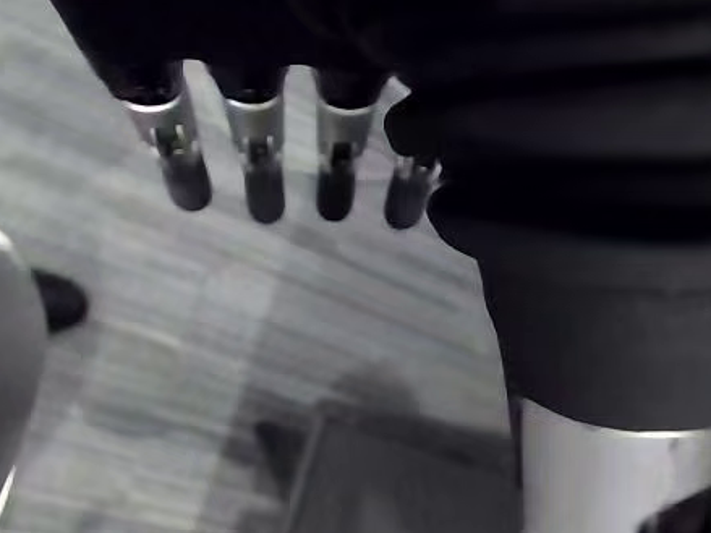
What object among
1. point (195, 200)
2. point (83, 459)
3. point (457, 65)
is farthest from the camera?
point (83, 459)

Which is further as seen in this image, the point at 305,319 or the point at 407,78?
the point at 305,319

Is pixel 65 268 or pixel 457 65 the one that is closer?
pixel 457 65

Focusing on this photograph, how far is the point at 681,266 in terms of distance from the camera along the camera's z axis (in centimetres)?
5.8

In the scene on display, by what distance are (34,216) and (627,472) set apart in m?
0.598

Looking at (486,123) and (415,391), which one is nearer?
(486,123)

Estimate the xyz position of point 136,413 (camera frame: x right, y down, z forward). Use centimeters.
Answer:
(-24.9, 16.8, 52.2)

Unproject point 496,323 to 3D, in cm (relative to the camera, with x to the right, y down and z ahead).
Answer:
(2.2, 0.9, 7.9)

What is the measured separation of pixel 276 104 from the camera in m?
0.142

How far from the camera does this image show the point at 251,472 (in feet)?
1.852

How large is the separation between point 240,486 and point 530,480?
0.548 meters

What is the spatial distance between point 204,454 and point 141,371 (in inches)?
4.84

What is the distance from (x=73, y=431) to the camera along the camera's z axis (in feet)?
1.605

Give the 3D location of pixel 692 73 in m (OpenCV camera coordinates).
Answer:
(0.032, -0.018, 0.053)

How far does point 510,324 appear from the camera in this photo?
7.5cm

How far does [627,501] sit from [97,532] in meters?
0.574

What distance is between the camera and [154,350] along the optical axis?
0.543 meters

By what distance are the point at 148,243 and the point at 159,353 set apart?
132 millimetres

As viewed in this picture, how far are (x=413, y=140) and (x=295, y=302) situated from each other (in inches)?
22.11

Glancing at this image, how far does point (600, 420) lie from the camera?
7.2 cm

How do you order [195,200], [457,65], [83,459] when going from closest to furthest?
[457,65], [195,200], [83,459]

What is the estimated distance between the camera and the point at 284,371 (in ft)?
1.978

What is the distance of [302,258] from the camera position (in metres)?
0.637
